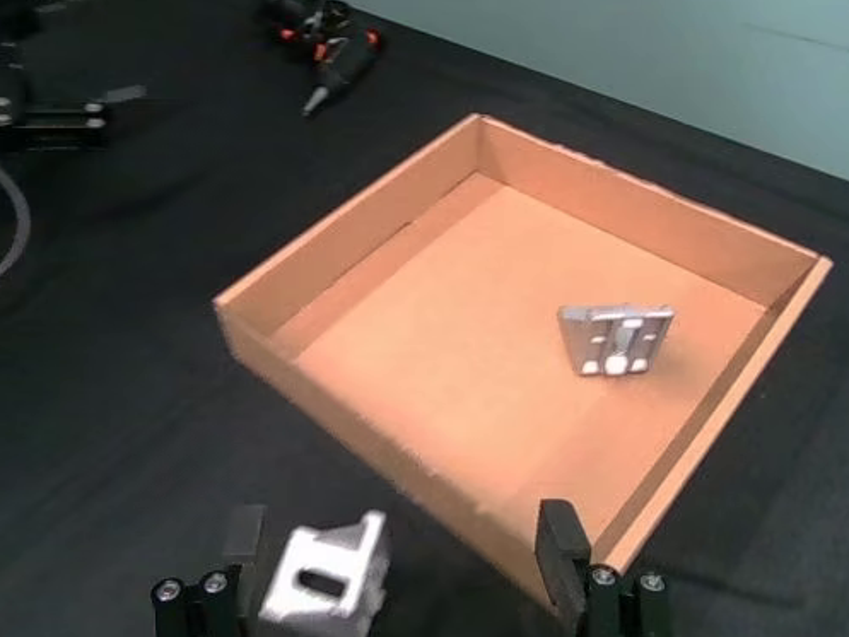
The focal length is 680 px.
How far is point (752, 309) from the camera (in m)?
0.338
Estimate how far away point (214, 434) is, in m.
0.308
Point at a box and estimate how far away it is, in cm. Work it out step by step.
Location: (400, 321)
Edge pixels: (353, 199), (707, 446)
Size in the image = sqrt((707 - 353)^2 + (446 - 199)^2) = 432 px
Real size ≈ 20.1 cm
Depth = focal length * real size / size in the image = 680 * 20.1 / 432 = 31.6 cm
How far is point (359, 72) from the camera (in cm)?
51.1
